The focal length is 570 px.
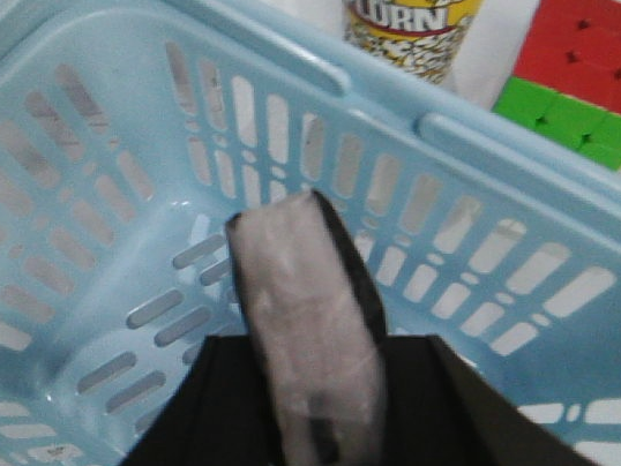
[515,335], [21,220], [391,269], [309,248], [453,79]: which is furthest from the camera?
[453,79]

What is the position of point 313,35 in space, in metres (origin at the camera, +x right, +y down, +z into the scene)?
(0.001, -0.077, 0.222)

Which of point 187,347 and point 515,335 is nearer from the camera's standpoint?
point 515,335

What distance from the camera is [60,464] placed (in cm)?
29.9

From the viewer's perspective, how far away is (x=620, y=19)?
0.355 meters

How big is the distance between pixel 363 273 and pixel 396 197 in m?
0.156

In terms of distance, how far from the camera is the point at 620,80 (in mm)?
340

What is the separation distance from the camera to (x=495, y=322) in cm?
30.8

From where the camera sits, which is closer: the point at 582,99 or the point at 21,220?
the point at 21,220

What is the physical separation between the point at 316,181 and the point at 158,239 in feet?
0.469

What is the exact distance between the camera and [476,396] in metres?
0.091

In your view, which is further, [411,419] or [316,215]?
[316,215]

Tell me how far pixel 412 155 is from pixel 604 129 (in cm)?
17.7

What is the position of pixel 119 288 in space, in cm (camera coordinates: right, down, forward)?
(-12.3, 3.6, 36.7)

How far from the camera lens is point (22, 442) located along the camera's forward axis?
29.0cm

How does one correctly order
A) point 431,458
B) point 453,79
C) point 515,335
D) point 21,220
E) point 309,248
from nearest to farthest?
point 431,458, point 309,248, point 21,220, point 515,335, point 453,79

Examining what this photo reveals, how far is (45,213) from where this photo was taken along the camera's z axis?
295mm

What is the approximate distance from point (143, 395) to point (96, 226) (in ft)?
0.342

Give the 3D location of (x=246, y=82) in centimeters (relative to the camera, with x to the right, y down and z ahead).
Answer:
(-2.8, -6.5, 24.4)

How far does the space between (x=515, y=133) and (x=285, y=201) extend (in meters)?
0.127

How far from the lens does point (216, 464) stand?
8.1 centimetres

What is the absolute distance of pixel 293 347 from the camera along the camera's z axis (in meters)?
0.099

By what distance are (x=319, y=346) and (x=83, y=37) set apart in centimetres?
20.3
